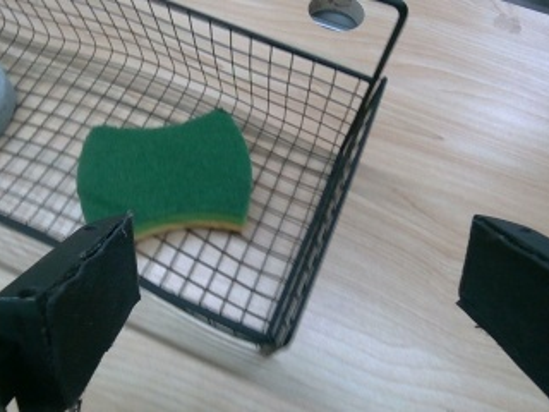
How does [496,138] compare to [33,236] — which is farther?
[496,138]

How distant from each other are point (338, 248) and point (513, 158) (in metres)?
0.15

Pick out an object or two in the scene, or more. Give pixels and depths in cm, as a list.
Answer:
- green sponge (167, 174): 21.3 cm

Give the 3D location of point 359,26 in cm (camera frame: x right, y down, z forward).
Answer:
(7.3, -15.4, 32.1)

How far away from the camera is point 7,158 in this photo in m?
0.24

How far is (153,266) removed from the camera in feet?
0.71

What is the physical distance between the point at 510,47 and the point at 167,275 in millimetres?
337

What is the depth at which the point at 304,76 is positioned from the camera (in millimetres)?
291

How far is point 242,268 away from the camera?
22.1cm

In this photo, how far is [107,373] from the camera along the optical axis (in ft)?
0.63

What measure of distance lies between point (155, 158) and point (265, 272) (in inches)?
3.65

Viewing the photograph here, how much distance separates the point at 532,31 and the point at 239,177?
0.31 metres

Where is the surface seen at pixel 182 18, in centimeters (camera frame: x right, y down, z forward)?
(-7.7, -15.8, 31.0)

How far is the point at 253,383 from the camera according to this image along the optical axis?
0.647ft

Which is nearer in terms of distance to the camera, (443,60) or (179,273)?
(179,273)

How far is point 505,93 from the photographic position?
30.0 cm

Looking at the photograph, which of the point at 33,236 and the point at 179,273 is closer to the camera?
the point at 33,236

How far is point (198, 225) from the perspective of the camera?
21.7 cm
